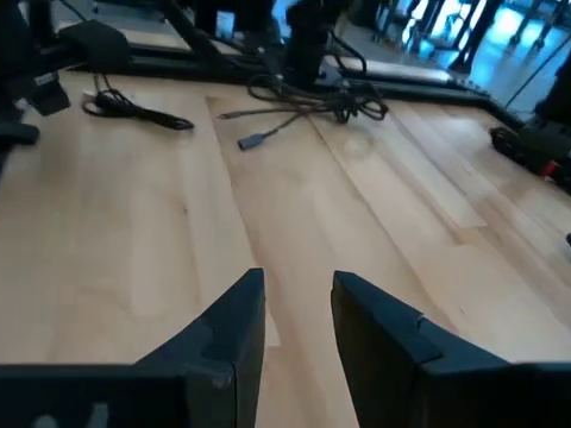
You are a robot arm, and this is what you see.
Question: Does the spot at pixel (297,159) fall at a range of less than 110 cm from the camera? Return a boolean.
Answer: True

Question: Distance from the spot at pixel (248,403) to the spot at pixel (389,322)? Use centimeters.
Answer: Approximately 3.1 cm

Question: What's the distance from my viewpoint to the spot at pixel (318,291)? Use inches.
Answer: Approximately 11.5 in

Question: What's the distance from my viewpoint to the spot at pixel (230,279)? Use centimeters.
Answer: Approximately 28.1 cm

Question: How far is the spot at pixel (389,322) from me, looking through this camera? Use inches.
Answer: Approximately 2.9 in

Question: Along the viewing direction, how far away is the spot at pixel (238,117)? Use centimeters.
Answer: Approximately 47.9 cm

